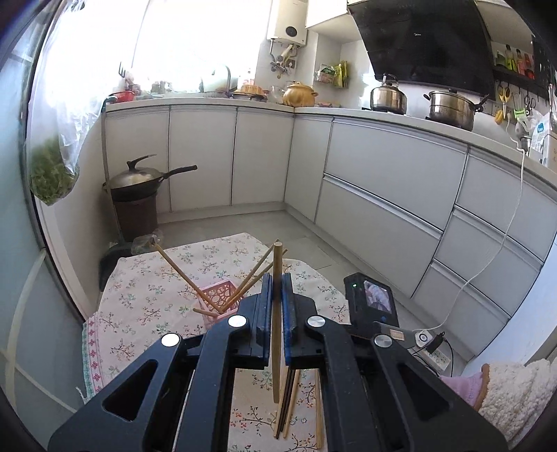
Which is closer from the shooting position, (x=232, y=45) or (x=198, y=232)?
(x=198, y=232)

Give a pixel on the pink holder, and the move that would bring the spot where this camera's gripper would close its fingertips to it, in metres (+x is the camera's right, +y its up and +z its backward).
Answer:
(218, 296), offset (-0.115, -0.096, -0.252)

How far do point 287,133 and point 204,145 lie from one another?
21.99 inches

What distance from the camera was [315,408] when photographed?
0.828 feet

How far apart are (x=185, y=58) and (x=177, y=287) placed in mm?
1845

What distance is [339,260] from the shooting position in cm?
113.7

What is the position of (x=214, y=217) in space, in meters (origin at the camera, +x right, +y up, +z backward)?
(-0.432, 0.065, -1.408)

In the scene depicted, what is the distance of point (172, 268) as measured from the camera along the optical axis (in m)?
0.516

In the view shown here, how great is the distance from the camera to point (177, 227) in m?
1.228

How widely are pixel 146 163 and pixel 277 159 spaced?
33.43 inches

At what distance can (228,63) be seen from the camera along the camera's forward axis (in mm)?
1436

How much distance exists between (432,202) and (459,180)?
0.466 feet

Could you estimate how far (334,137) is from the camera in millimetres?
1047

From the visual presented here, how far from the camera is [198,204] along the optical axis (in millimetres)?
1308

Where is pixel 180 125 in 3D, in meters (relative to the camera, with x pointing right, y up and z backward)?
(-0.553, 0.575, -1.021)

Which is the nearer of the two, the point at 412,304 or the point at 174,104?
the point at 412,304

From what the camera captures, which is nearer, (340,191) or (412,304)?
(412,304)

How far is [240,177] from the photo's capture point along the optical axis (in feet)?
4.451
